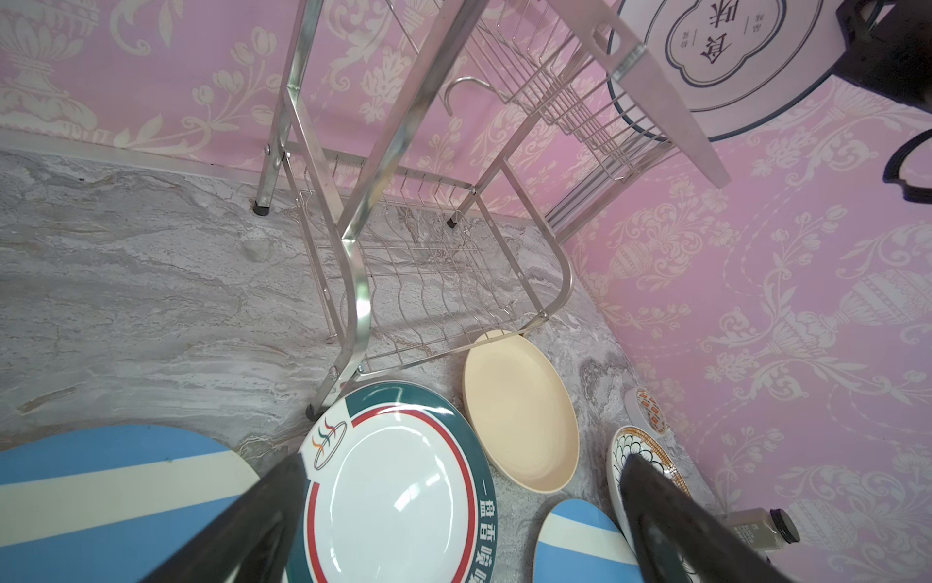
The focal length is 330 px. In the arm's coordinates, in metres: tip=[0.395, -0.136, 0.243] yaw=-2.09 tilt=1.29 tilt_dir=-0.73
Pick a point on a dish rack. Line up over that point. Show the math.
Dish rack: at (383, 265)
Where the gripper would land: (271, 563)
Error right in the picture ≈ 0.034 m
Error up in the picture ≈ 0.303 m
Picture right, in the arm's axes = (cos(yaw), sin(yaw)) = (cos(-2.09), sin(-2.09)) = (-0.496, -0.868)
Picture up, in the arm's axes = (-sin(yaw), cos(yaw)) = (0.868, -0.496)
Move = error right · picture right + error up · picture up = 0.034 · (-0.496, -0.868) + 0.303 · (0.868, -0.496) = (0.246, -0.180) m
New position = tip + move = (0.395, -0.136) + (0.246, -0.180) = (0.641, -0.316) m
Distance to move = √(0.246² + (-0.180)²) = 0.305 m
Lined up to begin with (within 0.02 m)? 0.305 ≥ 0.02, so no
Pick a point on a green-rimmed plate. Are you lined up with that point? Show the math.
Green-rimmed plate: at (399, 506)
Where the gripper would land: (271, 563)
Error right in the picture ≈ 0.094 m
Error up in the picture ≈ 0.041 m
Picture right, in the arm's axes = (cos(yaw), sin(yaw)) = (cos(-2.09), sin(-2.09)) = (-0.496, -0.868)
Picture up, in the arm's axes = (-sin(yaw), cos(yaw)) = (0.868, -0.496)
Move = error right · picture right + error up · picture up = 0.094 · (-0.496, -0.868) + 0.041 · (0.868, -0.496) = (-0.011, -0.102) m
New position = tip + move = (0.395, -0.136) + (-0.011, -0.102) = (0.384, -0.238) m
Distance to move = √((-0.011)² + (-0.102)²) = 0.103 m
Lined up (within 0.02 m)? 0.103 ≥ 0.02, so no
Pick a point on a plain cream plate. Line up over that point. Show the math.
Plain cream plate: at (519, 407)
Where the gripper would land: (271, 563)
Error right in the picture ≈ 0.264 m
Error up in the picture ≈ 0.171 m
Picture right, in the arm's axes = (cos(yaw), sin(yaw)) = (cos(-2.09), sin(-2.09)) = (-0.496, -0.868)
Picture up, in the arm's axes = (-sin(yaw), cos(yaw)) = (0.868, -0.496)
Move = error right · picture right + error up · picture up = 0.264 · (-0.496, -0.868) + 0.171 · (0.868, -0.496) = (0.017, -0.314) m
New position = tip + move = (0.395, -0.136) + (0.017, -0.314) = (0.412, -0.450) m
Distance to move = √(0.017² + (-0.314)²) = 0.314 m
Lined up to begin with (within 0.02 m)? 0.314 ≥ 0.02, so no
